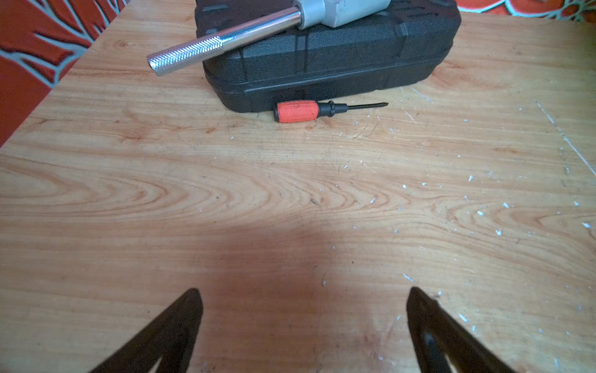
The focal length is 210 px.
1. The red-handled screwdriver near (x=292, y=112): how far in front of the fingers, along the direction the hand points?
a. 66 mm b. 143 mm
b
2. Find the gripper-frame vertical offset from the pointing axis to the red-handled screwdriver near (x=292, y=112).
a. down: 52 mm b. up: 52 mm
b
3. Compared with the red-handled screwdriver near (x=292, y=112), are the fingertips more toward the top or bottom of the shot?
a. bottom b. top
a
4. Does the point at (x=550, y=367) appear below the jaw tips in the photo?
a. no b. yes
b
